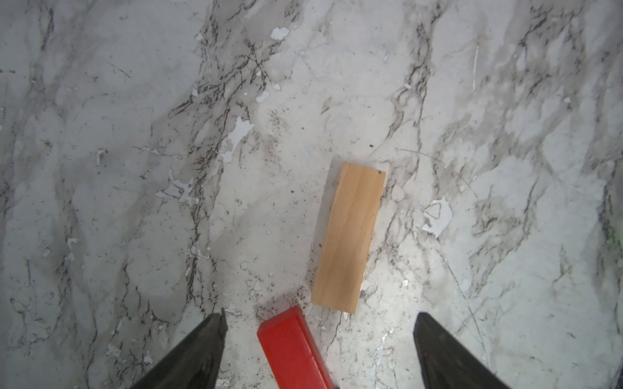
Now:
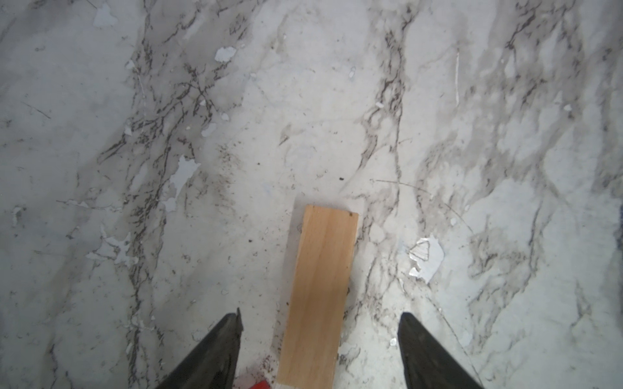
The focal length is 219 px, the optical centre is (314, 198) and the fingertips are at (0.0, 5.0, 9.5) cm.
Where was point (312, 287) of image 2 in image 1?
[344, 229]
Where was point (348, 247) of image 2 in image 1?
[376, 199]
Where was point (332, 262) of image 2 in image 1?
[362, 211]
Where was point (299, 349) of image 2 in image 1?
[330, 277]
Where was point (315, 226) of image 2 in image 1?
[349, 180]
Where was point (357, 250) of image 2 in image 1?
[380, 206]
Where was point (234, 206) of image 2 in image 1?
[280, 162]
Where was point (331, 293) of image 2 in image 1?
[359, 235]
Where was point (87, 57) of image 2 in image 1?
[163, 27]
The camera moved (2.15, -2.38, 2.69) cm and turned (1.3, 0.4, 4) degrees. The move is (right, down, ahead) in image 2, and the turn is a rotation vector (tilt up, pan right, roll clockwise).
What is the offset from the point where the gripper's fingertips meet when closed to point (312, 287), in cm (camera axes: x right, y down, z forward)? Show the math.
Match in image 1: (344, 229)
Lens distortion: small
With the camera's turn undone = (344, 229) rotated by (-1.3, -0.4, -4) degrees = (345, 232)
Shift in y = 232 - 287 = -55 px
Pixels from centre = 232 - 198 = 34 px
Depth = (focal length * move down - pixels from centre * move ahead) / shift = (219 * (-2.38) - 34 * 2.69) / (-55) = (-521.22 - 91.46) / (-55) = -612.68 / (-55) = 11.1 cm
Right of the camera: about -0.1 cm
Down from the camera: about 4.2 cm
Offset = (right, down, depth) - fingertips = (-0.1, 4.2, 11.1) - (0.0, 5.0, 9.5) = (-0.1, -0.8, 1.6) cm
Between the fingers? no
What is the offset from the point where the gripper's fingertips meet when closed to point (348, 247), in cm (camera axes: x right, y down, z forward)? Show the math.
Match in image 1: (376, 199)
Lens distortion: small
With the camera's turn undone = (376, 199) rotated by (-1.3, -0.4, -4) degrees = (374, 200)
Shift in y = 200 - 247 = -47 px
Pixels from centre = 200 - 198 = 2 px
Depth = (focal length * move down - pixels from centre * move ahead) / shift = (219 * (-2.38) - 2 * 2.69) / (-47) = (-521.22 - 5.38) / (-47) = -526.6 / (-47) = 11.2 cm
Right of the camera = (x - centre x) * depth / focal length = (348 - 314) * 11.2 / 219 = 1.7 cm
Down from the camera = (y - centre y) * depth / focal length = (247 - 198) * 11.2 / 219 = 2.5 cm
Offset = (right, down, depth) - fingertips = (1.7, 2.5, 11.2) - (0.0, 5.0, 9.5) = (1.7, -2.5, 1.7) cm
Between the fingers? no
